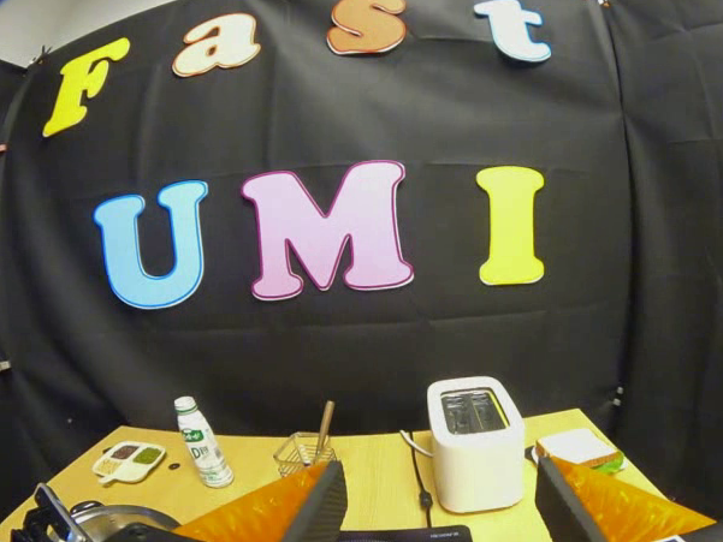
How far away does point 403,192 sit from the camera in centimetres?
89.6

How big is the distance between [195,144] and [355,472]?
923 millimetres

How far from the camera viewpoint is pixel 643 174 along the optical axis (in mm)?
859

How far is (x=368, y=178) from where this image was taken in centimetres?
89.4

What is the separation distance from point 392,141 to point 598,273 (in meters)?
0.678

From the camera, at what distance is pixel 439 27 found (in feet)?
2.879

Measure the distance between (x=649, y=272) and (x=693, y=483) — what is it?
0.714 metres

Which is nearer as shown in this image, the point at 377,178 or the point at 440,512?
the point at 440,512

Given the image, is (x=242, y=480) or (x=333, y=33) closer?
(x=242, y=480)

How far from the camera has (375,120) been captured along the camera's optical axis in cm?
88.6

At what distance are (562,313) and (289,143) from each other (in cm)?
85.5

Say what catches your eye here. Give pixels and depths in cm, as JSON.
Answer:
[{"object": "sandwich", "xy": [578, 446], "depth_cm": 50.0}]

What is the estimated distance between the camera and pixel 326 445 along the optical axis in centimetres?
63.3

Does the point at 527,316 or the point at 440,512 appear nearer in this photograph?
the point at 440,512

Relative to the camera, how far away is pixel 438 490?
0.485m

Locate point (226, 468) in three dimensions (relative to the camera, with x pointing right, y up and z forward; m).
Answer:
(-0.278, -0.412, 0.620)

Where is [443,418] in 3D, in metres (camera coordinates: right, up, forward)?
(0.113, -0.245, 0.517)

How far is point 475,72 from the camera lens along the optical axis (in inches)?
34.83
